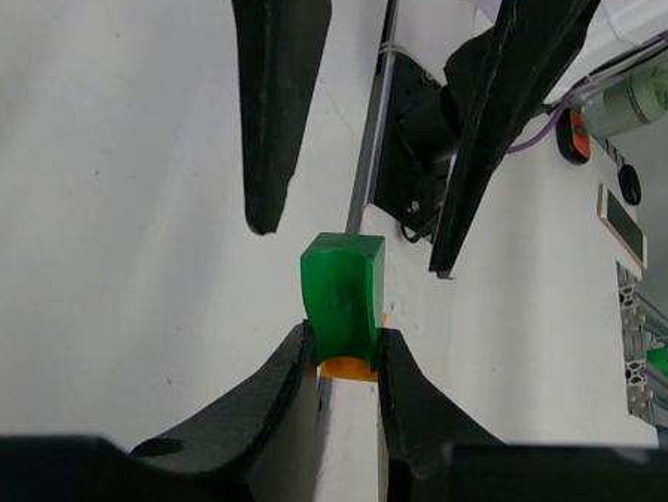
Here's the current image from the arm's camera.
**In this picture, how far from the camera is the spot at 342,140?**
532 mm

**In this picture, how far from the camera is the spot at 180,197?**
403 mm

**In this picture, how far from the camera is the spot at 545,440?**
613 mm

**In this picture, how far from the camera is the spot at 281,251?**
447 mm

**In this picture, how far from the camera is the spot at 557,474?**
32 mm

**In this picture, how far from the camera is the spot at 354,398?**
443 mm

